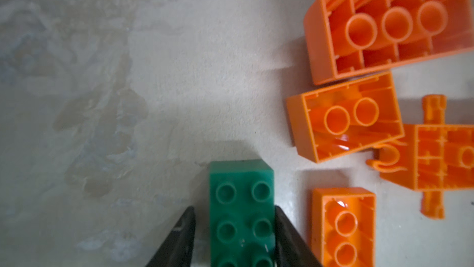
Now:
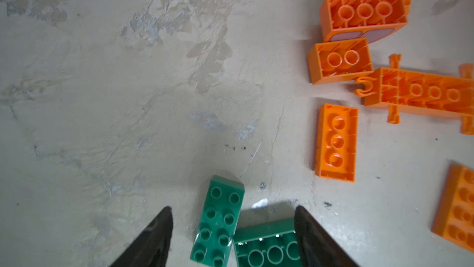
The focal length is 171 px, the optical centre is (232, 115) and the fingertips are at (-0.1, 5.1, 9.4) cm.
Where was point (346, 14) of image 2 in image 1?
[361, 36]
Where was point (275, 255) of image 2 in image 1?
out of view
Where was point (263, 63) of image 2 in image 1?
[210, 121]
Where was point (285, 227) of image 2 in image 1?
out of view
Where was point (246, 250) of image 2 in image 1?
out of view
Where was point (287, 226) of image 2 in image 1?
out of view
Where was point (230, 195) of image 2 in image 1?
out of view
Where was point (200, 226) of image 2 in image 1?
out of view
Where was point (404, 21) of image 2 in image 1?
[471, 44]
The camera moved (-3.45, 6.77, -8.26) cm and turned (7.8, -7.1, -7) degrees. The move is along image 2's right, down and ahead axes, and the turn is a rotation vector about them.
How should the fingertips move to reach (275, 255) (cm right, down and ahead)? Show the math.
Same point in image 1: out of view, so can't triangulate
Depth ≈ 14.1 cm
Right of the camera ≈ 3.5 cm
Down from the camera ≈ 10.8 cm
From the fingertips = (right, down, depth) - fingertips = (3.5, 10.8, 14.1) - (-0.1, 5.1, 9.4) = (3.6, 5.7, 4.7) cm
Is that point where the fingertips would close? no
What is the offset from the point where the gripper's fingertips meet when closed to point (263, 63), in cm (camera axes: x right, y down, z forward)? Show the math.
Same point in image 1: (210, 121)
Lens distortion: small
Corrected for the turn = (210, 121) rotated by (-7.8, 7.1, 7) degrees = (229, 143)
Shift in y = 143 - 63 = 80 px
Pixels from centre = 143 - 115 = 28 px
Depth = (focal length × move down - pixels from centre × move ahead) / shift = (171 × 6.77 - 28 × (-8.26)) / 80 = (1157.67 - (-231.28)) / 80 = 1388.95 / 80 = 17.4 cm
Right of the camera ≈ 3.2 cm
Down from the camera ≈ -5.0 cm
From the fingertips = (right, down, depth) - fingertips = (3.2, -5.0, 17.4) - (-0.1, 5.1, 9.4) = (3.3, -10.1, 8.0) cm
Is that point where the fingertips would close? no
